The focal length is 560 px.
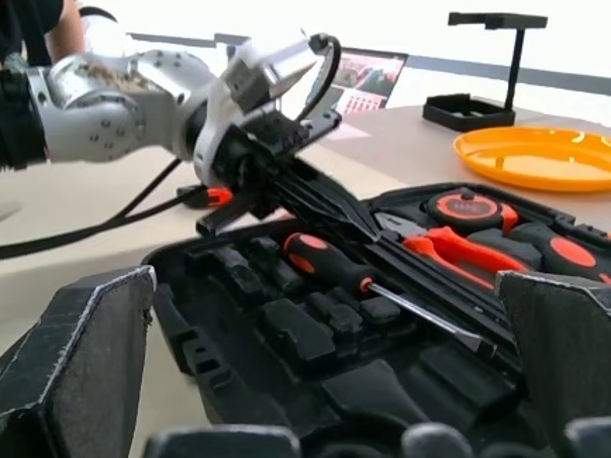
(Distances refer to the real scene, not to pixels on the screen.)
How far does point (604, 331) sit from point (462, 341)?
0.644 ft

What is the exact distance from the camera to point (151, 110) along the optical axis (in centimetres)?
34.7

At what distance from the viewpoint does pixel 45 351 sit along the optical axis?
0.210 ft

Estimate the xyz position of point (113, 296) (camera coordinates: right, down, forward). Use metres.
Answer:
(-0.029, 0.010, 0.083)

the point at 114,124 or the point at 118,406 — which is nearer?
the point at 118,406

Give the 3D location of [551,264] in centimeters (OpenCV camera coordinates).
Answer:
(15.3, 2.2, 35.0)

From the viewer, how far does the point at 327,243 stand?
0.333 metres

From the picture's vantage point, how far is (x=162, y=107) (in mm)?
348

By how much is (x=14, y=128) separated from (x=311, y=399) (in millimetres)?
233

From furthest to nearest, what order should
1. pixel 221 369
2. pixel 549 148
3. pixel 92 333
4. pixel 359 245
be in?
pixel 549 148
pixel 359 245
pixel 221 369
pixel 92 333

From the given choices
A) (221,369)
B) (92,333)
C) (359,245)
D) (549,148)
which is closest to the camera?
(92,333)

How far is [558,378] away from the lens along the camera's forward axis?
84 millimetres

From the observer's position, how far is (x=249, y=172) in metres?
0.333

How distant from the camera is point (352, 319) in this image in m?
0.276

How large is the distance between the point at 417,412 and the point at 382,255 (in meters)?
0.110

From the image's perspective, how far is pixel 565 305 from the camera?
83 millimetres

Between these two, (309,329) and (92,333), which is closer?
(92,333)

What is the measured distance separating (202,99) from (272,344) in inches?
6.38

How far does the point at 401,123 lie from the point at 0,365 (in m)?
0.859

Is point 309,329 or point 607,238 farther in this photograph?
point 607,238

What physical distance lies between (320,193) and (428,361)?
118mm

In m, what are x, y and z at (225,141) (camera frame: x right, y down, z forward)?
(-0.046, -0.050, 0.324)

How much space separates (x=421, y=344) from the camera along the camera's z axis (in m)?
0.278
